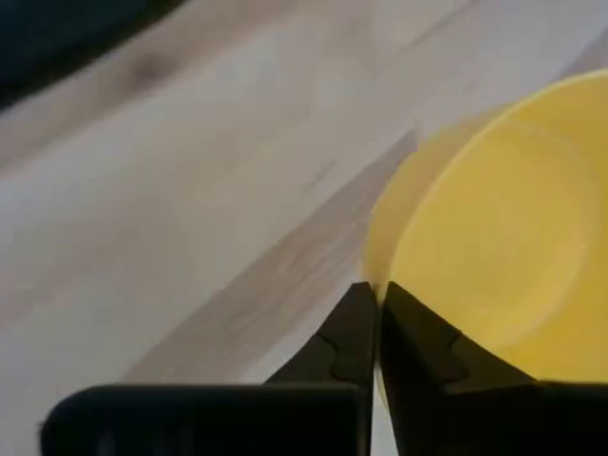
* **the spot at (355, 362) camera distance:** 0.064 m
* **camera-to-spot at (424, 47) distance:** 0.236 m
* **estimated depth of the spot at (27, 62):** 0.145 m
* **straight-line distance the spot at (355, 362) to the spot at (62, 198):** 0.137 m
* **distance the spot at (85, 240) to the spot at (27, 62):** 0.063 m
* **which nearer the spot at (62, 198) or the spot at (479, 62):** the spot at (62, 198)
